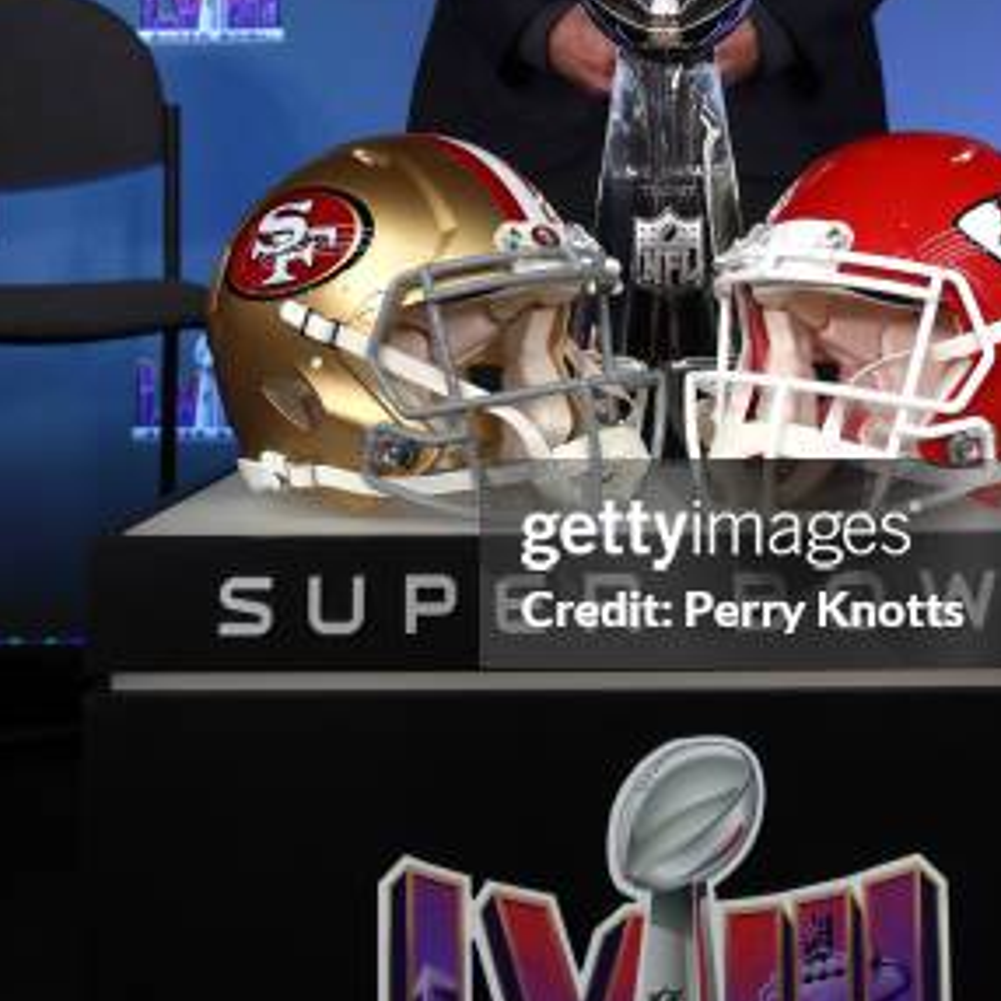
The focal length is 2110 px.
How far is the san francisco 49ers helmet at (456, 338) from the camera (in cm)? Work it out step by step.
Opposite edges: (216, 380), (653, 380)
Actual size ≈ 24.6 cm
Apparent size = 653 − 216 = 437 px
Depth = focal length × actual size / apparent size = 2110 × 24.6 / 437 = 118.8 cm
